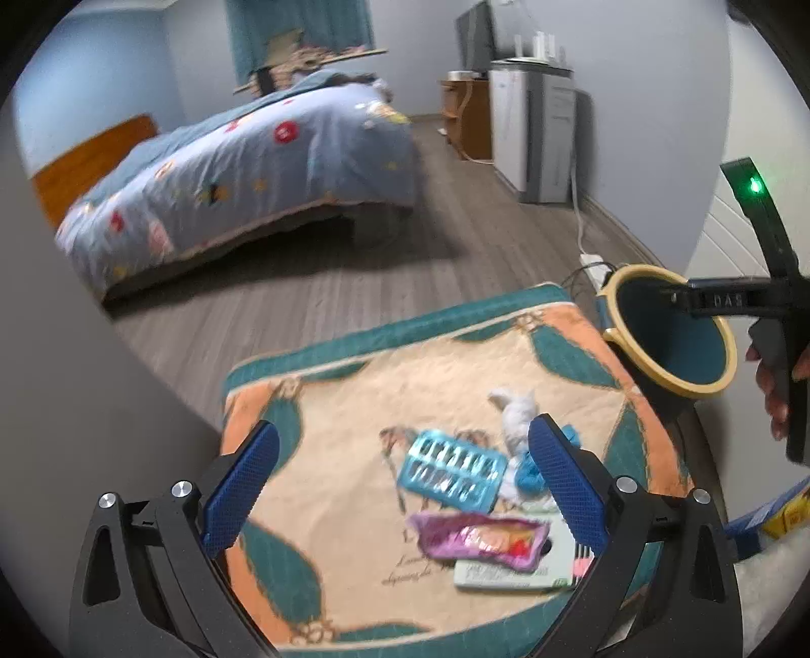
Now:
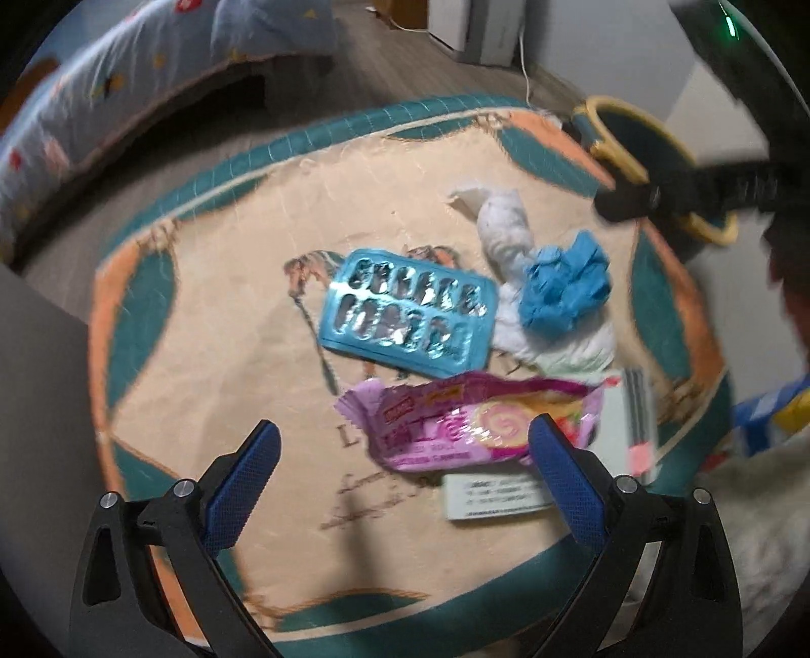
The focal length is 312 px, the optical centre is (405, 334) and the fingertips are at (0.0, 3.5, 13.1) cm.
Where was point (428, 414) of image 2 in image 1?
[452, 529]
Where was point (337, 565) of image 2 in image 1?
[385, 605]
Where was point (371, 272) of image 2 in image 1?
[433, 446]
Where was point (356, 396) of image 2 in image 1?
[416, 516]
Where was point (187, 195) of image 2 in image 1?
[308, 358]
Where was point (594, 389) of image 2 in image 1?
[540, 525]
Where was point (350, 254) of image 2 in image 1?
[421, 433]
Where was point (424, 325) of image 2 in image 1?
[459, 481]
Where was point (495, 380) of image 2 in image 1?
[487, 517]
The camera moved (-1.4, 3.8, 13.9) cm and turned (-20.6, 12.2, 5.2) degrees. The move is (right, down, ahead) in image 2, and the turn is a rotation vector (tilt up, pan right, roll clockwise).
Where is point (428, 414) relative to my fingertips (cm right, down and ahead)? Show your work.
In image 1: (452, 529)
Lens distortion: too large to triangulate
Depth by eye ≈ 13.3 cm
Right of the camera = (x - centre x) * depth / focal length = (428 - 405) * 13.3 / 312 = 1.0 cm
Down from the camera = (y - centre y) * depth / focal length = (414 - 334) * 13.3 / 312 = 3.4 cm
Offset = (right, down, depth) - fingertips = (1.0, 3.4, 13.3) - (0.0, 3.5, 13.1) = (1.0, -0.1, 0.2) cm
Would closing now pinch that exact spot? yes
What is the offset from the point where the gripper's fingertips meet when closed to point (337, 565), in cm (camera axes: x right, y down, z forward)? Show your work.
In image 1: (385, 605)
Lens distortion: too large to triangulate
Depth by eye ≈ 13.1 cm
Right of the camera ≈ -3.7 cm
Down from the camera ≈ 12.4 cm
Offset = (right, down, depth) - fingertips = (-3.7, 12.4, 13.1) - (0.0, 3.5, 13.1) = (-3.7, 8.9, 0.0) cm
Would closing now pinch that exact spot? no
